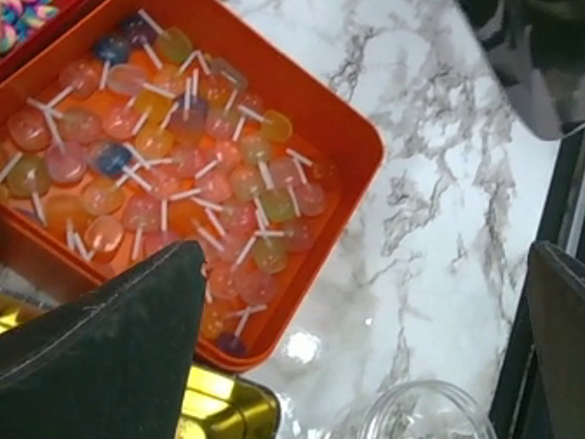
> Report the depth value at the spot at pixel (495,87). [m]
approx. 0.597 m
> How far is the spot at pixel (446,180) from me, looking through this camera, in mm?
approx. 524 mm
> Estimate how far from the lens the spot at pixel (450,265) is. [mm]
approx. 491 mm
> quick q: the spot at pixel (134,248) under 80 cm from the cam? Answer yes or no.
yes
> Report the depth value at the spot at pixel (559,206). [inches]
approx. 22.5 in
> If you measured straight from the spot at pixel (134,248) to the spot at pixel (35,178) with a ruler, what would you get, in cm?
approx. 6.3 cm
